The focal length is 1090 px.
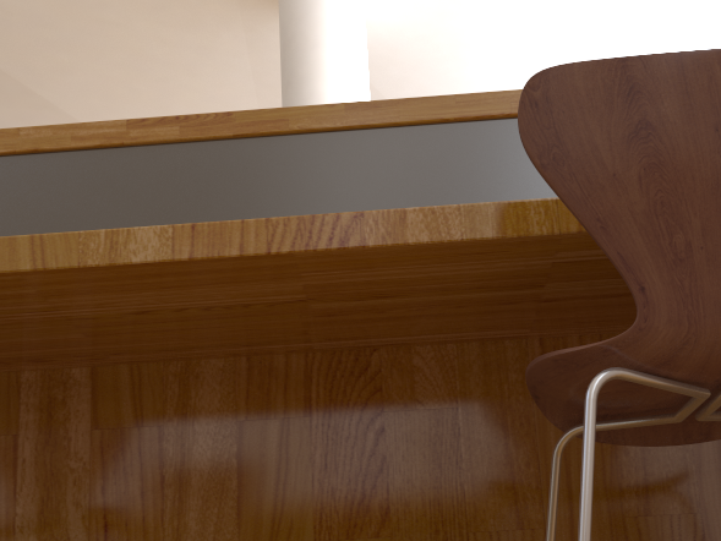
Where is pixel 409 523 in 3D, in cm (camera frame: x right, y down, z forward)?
(7, 39, 164)

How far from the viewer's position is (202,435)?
171 cm

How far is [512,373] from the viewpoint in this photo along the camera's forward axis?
1713mm

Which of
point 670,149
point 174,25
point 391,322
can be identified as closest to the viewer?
point 670,149

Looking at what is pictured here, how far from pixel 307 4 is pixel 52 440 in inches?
153

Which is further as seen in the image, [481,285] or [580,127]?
[481,285]

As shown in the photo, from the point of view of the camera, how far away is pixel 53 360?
171 cm

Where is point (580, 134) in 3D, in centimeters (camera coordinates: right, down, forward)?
(23, -14, 116)

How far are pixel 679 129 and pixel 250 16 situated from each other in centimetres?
485

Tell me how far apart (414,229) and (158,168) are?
0.75m

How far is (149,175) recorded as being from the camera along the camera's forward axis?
1.92m

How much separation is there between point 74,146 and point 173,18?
4092 mm

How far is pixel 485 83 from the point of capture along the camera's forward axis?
20.5 ft

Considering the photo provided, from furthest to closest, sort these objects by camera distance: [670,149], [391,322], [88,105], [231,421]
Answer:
[88,105]
[231,421]
[391,322]
[670,149]

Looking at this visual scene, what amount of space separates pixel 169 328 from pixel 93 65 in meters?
5.14

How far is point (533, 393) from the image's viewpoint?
133 cm

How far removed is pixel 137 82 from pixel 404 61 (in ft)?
5.40

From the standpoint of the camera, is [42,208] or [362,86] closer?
[42,208]

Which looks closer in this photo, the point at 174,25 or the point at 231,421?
the point at 231,421

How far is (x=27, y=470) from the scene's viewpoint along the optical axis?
1704mm

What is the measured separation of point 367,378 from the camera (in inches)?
67.8

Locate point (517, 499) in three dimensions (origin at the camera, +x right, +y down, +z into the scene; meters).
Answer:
(0.24, 0.35, 1.64)

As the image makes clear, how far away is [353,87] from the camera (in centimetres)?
516
